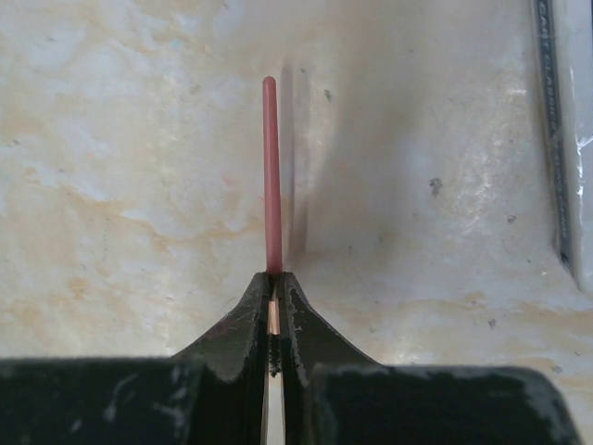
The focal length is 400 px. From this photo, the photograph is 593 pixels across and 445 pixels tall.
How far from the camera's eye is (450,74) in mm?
114

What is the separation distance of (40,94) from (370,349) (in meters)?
0.163

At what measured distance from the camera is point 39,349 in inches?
8.78

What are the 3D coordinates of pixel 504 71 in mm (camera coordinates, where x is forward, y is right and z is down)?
(110, 57, -41)

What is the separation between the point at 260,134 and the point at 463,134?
0.209 feet

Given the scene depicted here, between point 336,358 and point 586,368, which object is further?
point 586,368

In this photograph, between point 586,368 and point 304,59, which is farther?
point 586,368

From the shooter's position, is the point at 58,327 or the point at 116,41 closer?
the point at 116,41

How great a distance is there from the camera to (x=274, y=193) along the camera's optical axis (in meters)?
0.141

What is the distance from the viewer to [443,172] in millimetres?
126

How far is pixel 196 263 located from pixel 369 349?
0.079 meters

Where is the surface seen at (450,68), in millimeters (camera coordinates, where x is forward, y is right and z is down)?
(113, 43, -43)

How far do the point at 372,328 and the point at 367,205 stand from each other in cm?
5.2

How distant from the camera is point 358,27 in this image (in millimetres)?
114

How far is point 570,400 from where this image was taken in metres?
0.149

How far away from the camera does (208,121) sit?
0.453 ft

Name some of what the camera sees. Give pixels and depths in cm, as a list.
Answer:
- thin pink makeup brush [270, 177]: 13.8 cm

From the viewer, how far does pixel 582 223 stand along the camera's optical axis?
0.103 meters
